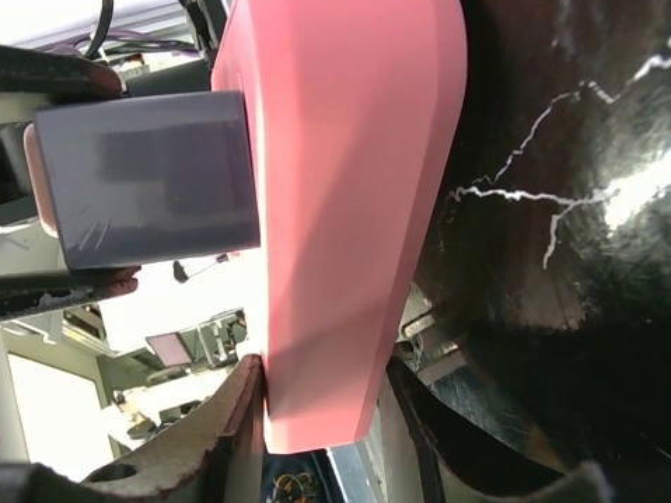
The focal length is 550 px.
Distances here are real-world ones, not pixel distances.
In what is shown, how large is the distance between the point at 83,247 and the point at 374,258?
5.3cm

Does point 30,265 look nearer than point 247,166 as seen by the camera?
No

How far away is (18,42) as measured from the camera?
650 millimetres

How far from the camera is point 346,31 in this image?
0.07 m

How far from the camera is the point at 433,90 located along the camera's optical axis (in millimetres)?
77

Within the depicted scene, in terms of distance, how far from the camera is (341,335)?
0.11m

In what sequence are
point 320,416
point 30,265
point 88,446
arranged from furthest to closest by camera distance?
point 88,446
point 30,265
point 320,416

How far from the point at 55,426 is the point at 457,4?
3885 millimetres

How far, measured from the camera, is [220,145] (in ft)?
0.31

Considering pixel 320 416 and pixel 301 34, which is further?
pixel 320 416

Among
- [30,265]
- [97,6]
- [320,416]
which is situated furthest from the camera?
[30,265]

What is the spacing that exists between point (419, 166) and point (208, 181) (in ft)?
0.12

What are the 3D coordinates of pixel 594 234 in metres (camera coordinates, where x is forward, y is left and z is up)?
(0.068, -0.032, 0.002)

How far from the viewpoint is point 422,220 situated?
0.09m

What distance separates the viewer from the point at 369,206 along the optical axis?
8.8 cm

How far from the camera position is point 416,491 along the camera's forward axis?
72mm

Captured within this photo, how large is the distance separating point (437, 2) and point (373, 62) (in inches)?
0.48

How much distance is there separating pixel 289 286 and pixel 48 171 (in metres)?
0.05

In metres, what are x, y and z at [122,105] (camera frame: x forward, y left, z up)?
(0.095, 0.037, 0.025)

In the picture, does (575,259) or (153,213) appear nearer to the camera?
(575,259)

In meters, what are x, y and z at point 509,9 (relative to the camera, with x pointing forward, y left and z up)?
(0.072, -0.022, 0.031)

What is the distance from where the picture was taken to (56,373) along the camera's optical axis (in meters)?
3.64
